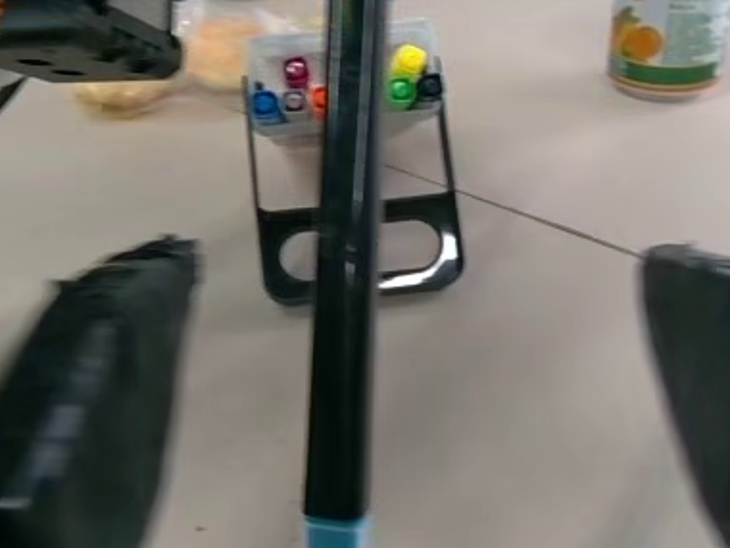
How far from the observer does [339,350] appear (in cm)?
10.2

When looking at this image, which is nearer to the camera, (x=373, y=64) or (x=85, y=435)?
(x=85, y=435)

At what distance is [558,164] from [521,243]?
71 millimetres

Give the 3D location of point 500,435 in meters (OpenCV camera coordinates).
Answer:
(0.040, 0.048, 0.233)

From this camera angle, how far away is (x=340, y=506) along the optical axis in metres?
0.10

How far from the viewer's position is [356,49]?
0.10 metres

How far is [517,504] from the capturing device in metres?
0.21

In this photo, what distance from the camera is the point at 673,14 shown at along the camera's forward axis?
0.38m

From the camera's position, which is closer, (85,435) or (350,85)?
(85,435)

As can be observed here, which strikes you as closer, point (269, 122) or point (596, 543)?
point (596, 543)

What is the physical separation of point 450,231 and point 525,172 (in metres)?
0.09

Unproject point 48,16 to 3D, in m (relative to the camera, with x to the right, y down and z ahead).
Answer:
(-0.046, -0.038, 0.106)

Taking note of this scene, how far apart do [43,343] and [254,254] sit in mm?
257

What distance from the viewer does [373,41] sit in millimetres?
100

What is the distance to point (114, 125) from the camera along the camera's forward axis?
44.5 centimetres

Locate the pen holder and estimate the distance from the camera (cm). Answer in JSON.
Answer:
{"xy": [291, 125], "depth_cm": 27.9}

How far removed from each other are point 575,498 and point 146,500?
0.525ft

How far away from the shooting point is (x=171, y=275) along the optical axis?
9.1 centimetres

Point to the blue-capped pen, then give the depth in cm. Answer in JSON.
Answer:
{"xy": [346, 268], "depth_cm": 10.0}
